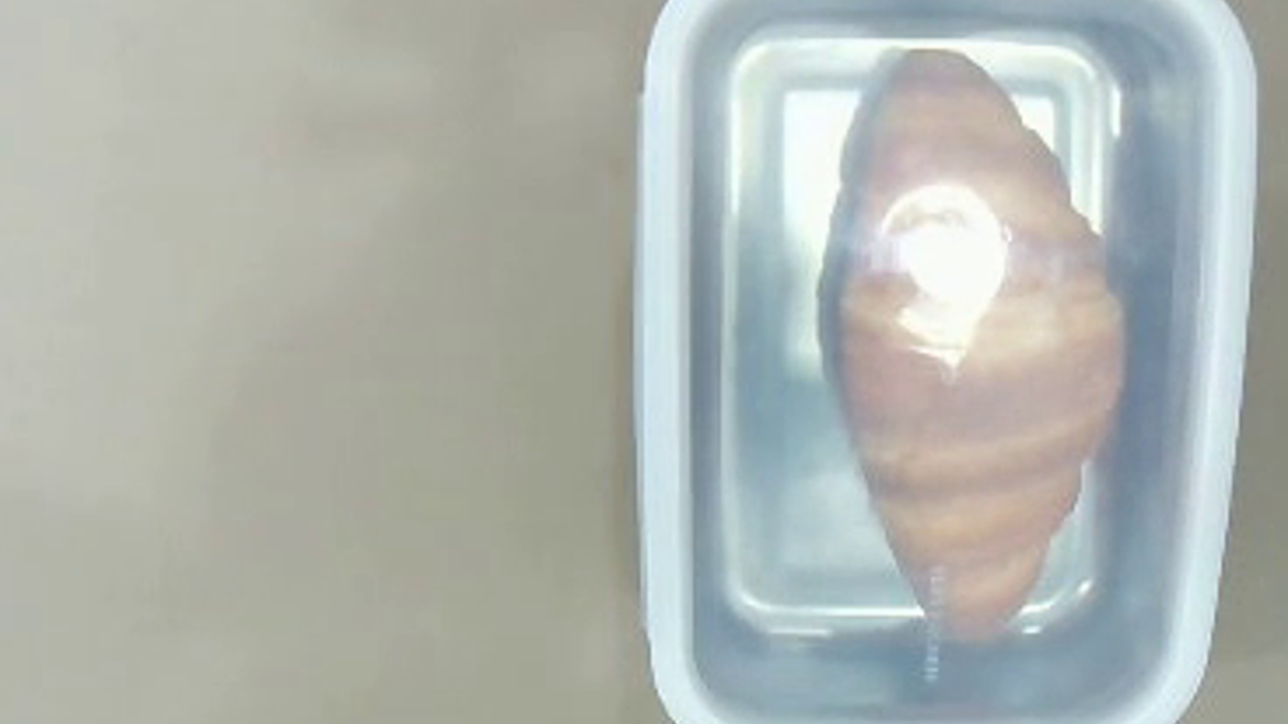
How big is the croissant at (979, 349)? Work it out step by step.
Real size ≈ 12.1 cm
Edges: (888, 76), (1046, 547)
Size in the image = √((1046 − 888)² + (547 − 76)²) = 497 px
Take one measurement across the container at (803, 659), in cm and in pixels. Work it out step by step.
Real size ≈ 13.9 cm
Edges: (638, 353), (1240, 353)
Size in the image = 1240 − 638 = 602 px
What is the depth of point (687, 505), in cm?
30.1
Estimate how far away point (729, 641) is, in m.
0.35
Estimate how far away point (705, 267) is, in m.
0.30
